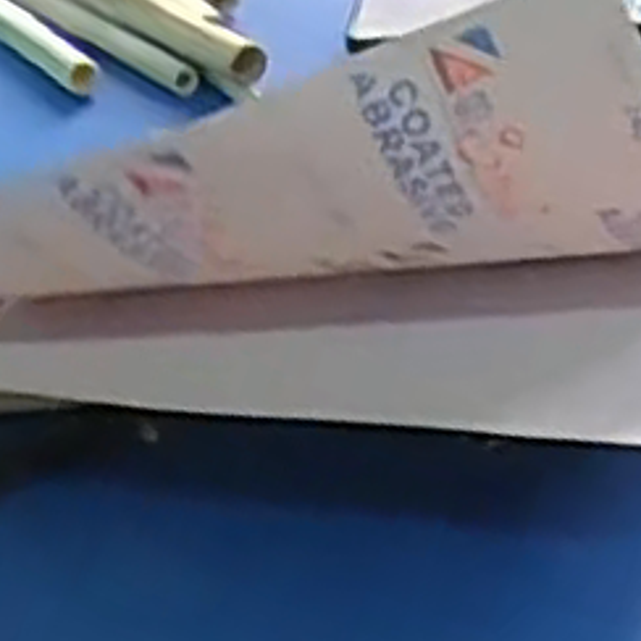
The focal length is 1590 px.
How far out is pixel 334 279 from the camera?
550 millimetres

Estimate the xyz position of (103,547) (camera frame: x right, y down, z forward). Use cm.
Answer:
(-6.3, 6.6, 47.5)

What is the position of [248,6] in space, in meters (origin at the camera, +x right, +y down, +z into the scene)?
(-0.038, -0.169, 0.863)

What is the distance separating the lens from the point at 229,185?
0.493 metres

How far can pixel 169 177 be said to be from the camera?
493 mm

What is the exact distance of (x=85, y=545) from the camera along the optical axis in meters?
0.481

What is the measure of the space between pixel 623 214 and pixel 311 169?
98mm

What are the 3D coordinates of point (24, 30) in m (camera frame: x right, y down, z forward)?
(-0.154, -0.153, 0.856)

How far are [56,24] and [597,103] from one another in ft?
1.493

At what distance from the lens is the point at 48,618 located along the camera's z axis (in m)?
0.469

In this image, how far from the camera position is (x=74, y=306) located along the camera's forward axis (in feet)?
1.883

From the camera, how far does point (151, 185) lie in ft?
1.634

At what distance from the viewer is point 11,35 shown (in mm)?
859

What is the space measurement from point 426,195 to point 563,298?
0.253ft

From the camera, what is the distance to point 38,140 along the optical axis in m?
0.754

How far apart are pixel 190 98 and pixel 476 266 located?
27.7 centimetres
